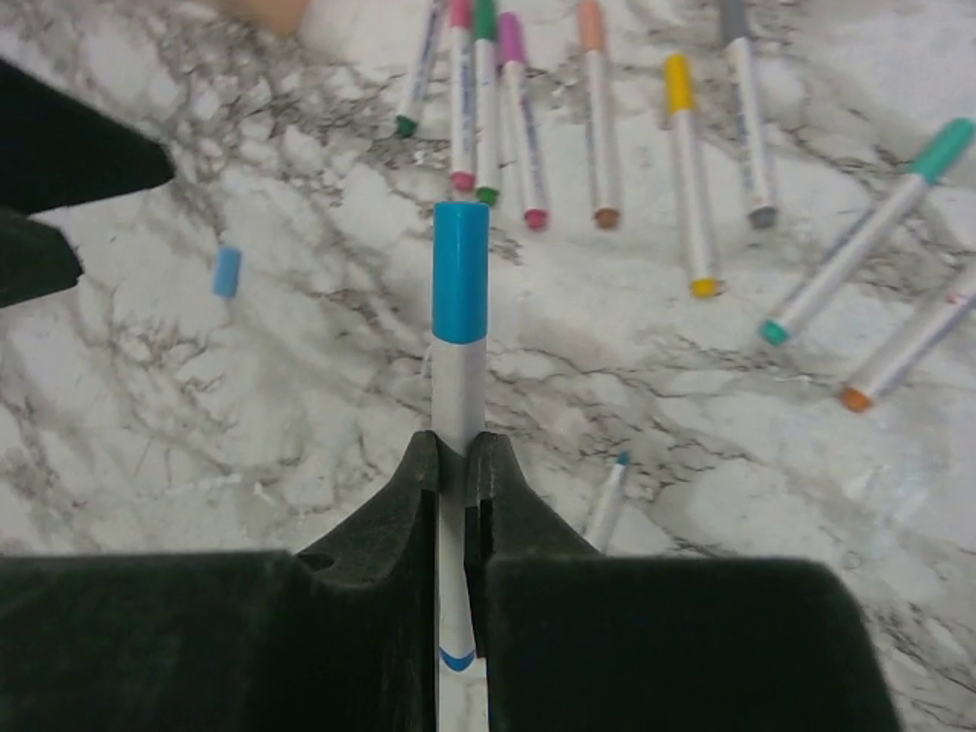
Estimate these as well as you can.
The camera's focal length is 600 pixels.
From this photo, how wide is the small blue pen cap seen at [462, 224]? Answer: 1.2 cm
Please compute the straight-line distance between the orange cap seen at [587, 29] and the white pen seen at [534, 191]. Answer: 8.9 cm
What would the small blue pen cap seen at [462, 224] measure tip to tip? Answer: 3.0 cm
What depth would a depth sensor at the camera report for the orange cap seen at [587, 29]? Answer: 31.3 cm
